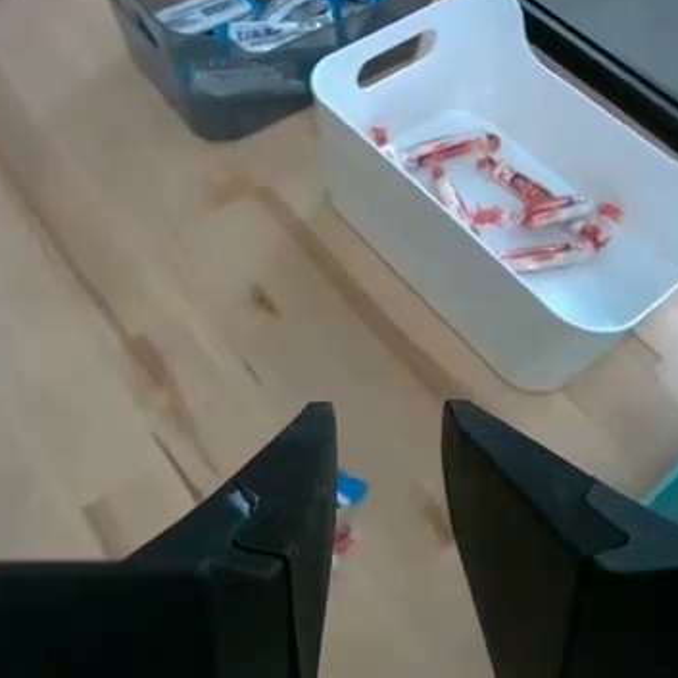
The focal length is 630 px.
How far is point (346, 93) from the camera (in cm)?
33.2
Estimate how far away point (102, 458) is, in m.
0.290
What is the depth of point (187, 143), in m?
0.388
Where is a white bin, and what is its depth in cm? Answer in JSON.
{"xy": [536, 321], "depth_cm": 25.4}
